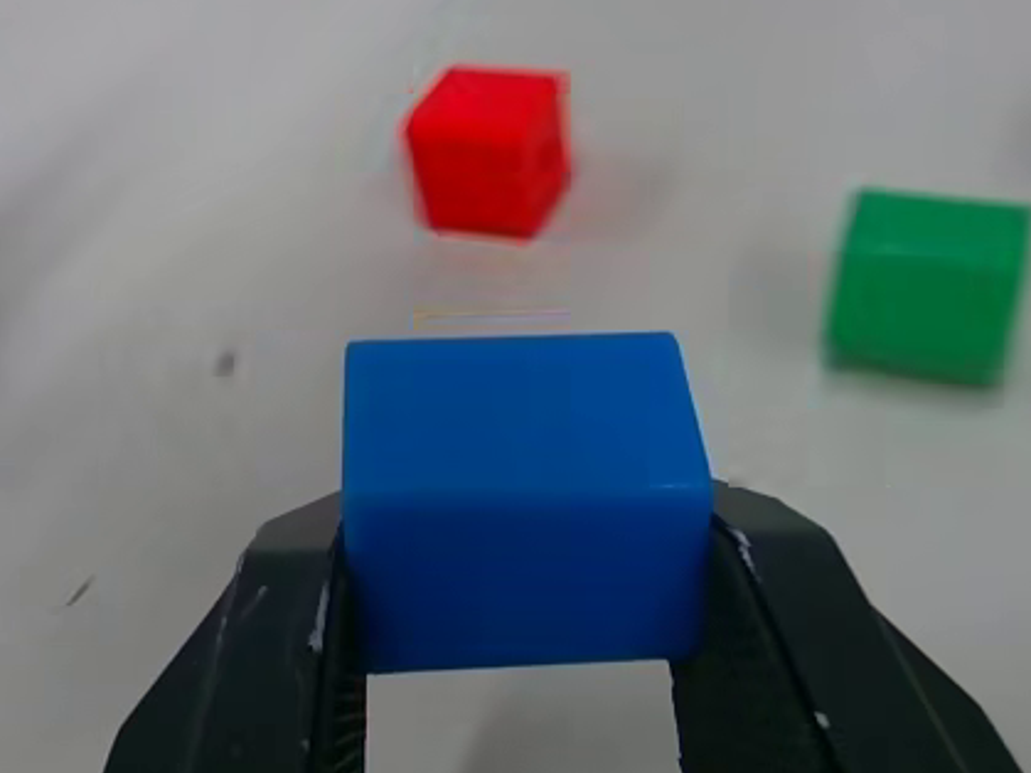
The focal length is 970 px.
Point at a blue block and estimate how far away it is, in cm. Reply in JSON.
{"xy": [522, 496], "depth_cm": 7.6}
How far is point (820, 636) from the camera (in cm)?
6.6
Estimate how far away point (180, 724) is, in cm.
6.4
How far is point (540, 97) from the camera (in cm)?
21.6
